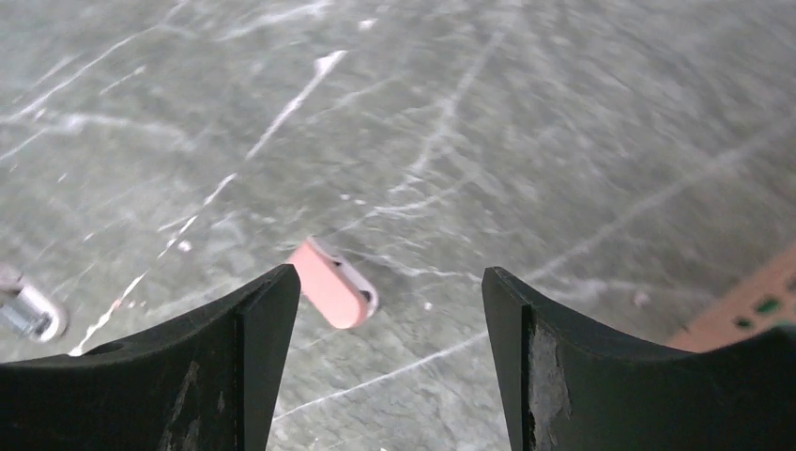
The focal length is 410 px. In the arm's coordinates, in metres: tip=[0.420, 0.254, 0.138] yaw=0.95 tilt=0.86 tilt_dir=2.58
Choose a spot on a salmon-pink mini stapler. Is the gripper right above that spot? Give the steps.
Salmon-pink mini stapler: pixel (338, 290)
Where the gripper would land: (410, 248)
Offset right in the picture ~ -0.041 m
Offset up in the picture ~ -0.022 m
Picture right, in the arm's axes = (cos(yaw), sin(yaw)) = (cos(0.95), sin(0.95)) = (0.582, 0.813)
Picture up, in the arm's axes = (-sin(yaw), cos(yaw)) = (-0.813, 0.582)
Move = offset right * picture right + offset up * picture up = -0.041 * (0.582, 0.813) + (-0.022) * (-0.813, 0.582) = (-0.006, -0.046) m
Target = tip + move = (0.420, 0.254) + (-0.006, -0.046) = (0.414, 0.208) m
Length of the move = sqrt((-0.006)**2 + (-0.046)**2) = 0.046 m
Lined up (within 0.02 m)? 0.046 >= 0.02, so no
